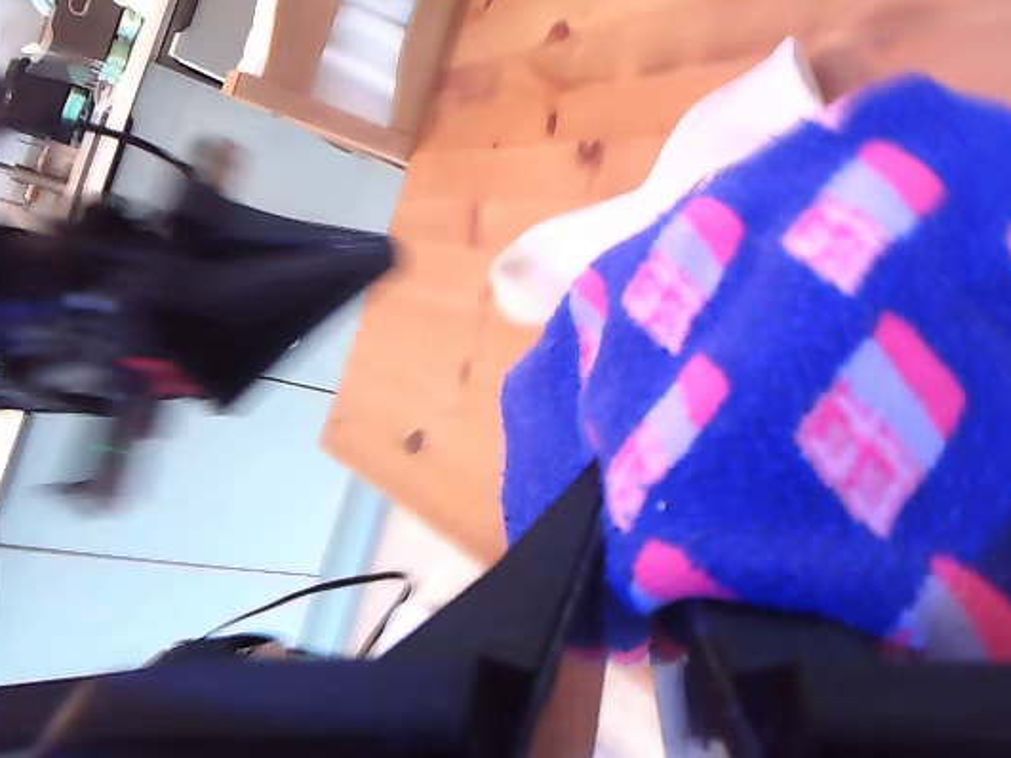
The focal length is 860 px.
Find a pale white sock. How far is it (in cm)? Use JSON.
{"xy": [772, 99], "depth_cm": 46.1}
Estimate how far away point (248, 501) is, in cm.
211.4
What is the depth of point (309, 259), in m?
0.29
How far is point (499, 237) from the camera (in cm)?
71.8
